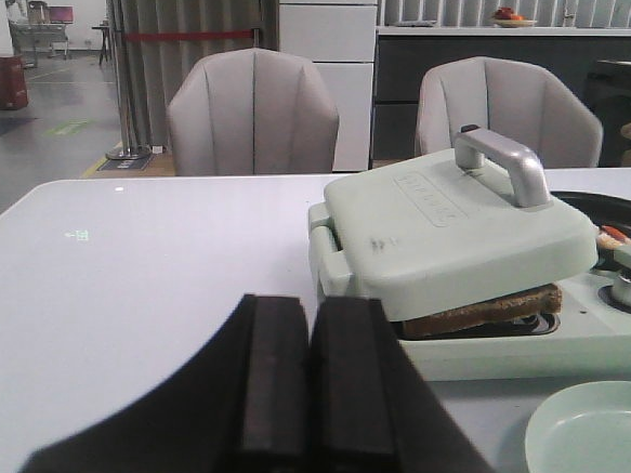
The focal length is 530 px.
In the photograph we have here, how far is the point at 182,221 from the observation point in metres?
0.73

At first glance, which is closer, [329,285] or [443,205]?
[329,285]

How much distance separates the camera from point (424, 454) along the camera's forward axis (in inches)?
2.82

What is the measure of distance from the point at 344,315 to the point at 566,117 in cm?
143.5

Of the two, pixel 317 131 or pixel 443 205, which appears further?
pixel 317 131

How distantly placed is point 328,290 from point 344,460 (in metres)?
0.33

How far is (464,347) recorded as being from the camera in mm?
367

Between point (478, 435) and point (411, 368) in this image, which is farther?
point (478, 435)

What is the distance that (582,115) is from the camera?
52.44 inches

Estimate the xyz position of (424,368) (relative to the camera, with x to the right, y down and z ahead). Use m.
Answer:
(0.075, 0.091, 0.372)

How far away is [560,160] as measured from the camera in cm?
137.7

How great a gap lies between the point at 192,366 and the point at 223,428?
0.02 meters

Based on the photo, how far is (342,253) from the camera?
422 millimetres

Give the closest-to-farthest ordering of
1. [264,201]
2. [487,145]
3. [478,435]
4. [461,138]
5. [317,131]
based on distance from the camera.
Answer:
1. [478,435]
2. [487,145]
3. [461,138]
4. [264,201]
5. [317,131]

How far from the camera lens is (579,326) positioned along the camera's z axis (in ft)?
1.26

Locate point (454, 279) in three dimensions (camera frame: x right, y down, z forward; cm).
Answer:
(9.1, 2.8, 35.1)

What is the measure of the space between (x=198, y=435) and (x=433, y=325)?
0.31 meters

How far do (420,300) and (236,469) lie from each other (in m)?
0.29

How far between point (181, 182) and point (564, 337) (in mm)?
670

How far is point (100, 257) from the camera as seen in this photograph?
621 millimetres

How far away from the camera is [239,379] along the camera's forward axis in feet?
0.28

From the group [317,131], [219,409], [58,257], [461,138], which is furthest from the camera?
[317,131]

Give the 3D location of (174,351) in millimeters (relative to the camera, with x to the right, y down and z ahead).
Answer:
(-118, 96, 451)
